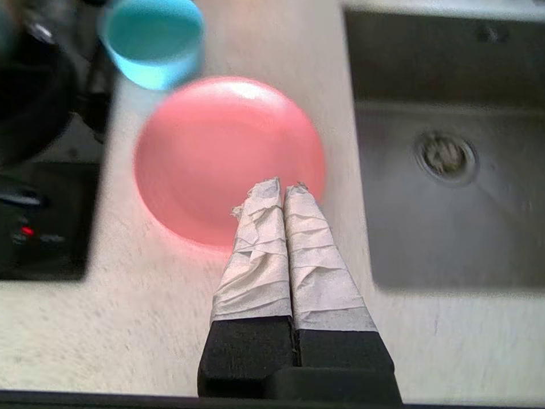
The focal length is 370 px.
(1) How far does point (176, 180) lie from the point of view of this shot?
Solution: 37.9 centimetres.
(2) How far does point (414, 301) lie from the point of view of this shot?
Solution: 37.2 centimetres.
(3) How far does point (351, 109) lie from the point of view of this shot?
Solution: 45.2 centimetres.
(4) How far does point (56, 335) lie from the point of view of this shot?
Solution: 31.8 centimetres.
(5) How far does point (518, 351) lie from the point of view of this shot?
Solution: 36.4 centimetres.
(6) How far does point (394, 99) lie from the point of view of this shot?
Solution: 73.9 centimetres.
